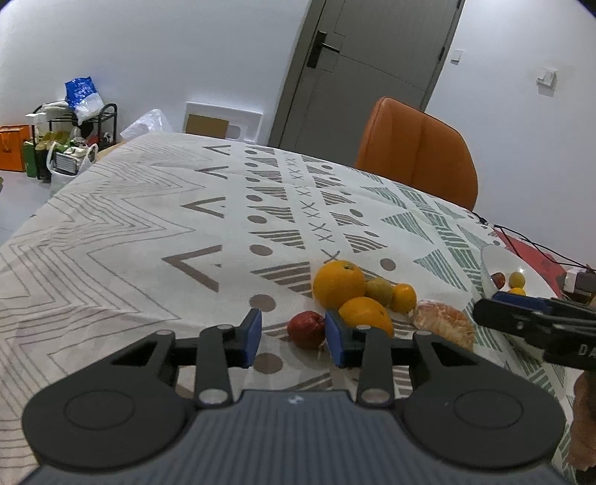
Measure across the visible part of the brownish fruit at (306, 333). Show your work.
Real size ≈ 2.4 cm
Opposite edges: (306, 311), (306, 349)
Size in pixels = 349 − 311 = 38 px
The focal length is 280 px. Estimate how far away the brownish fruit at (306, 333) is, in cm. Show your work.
Depth = focal length × real size / size in pixels = 280 × 2.4 / 38 = 17.7 cm
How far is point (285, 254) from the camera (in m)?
0.231
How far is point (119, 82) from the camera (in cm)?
121.3
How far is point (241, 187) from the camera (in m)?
0.311
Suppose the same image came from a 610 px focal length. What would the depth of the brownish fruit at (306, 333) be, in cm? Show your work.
Depth = focal length × real size / size in pixels = 610 × 2.4 / 38 = 38.5 cm
